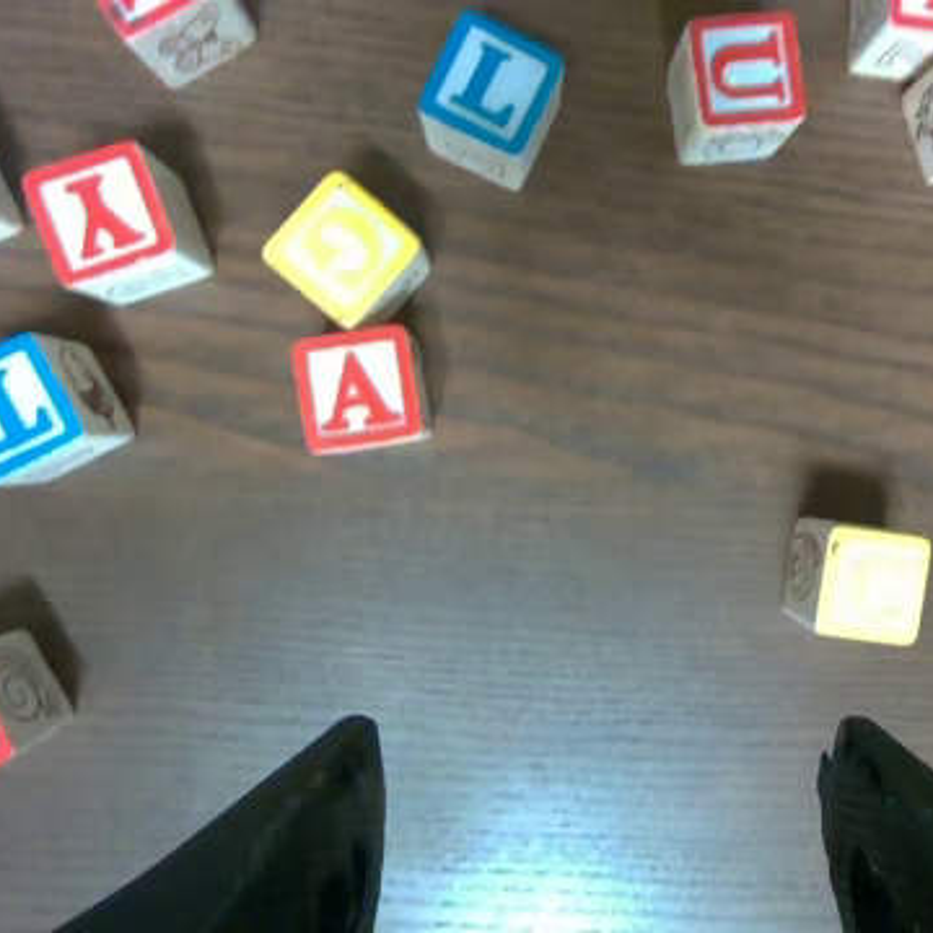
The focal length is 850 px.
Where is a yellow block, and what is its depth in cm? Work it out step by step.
Location: (340, 250)
Endpoints: (298, 211), (390, 291)
Size in pixels = √((390 - 298)² + (291 - 211)²) = 122 px
Actual size ≈ 3.1 cm
Depth = focal length × actual size / size in pixels = 850 × 3.1 / 122 = 21.6 cm
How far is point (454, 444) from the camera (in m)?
0.252
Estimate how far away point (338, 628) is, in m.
0.250
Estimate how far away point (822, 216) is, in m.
0.261
